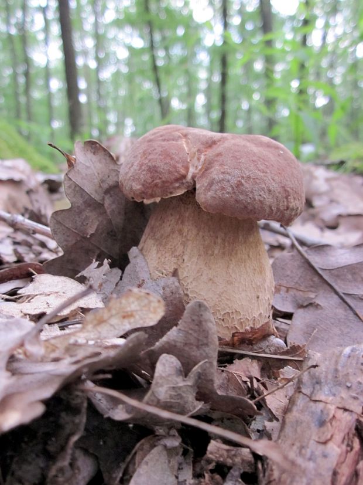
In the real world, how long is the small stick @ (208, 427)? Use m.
approx. 0.074 m
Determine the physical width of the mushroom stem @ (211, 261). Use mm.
approx. 49 mm
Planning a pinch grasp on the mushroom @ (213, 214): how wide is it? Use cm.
approx. 8.2 cm
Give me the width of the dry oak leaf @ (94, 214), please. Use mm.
approx. 49 mm
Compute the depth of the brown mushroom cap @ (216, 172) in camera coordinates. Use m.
approx. 0.248 m
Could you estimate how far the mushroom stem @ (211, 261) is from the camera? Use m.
approx. 0.271 m
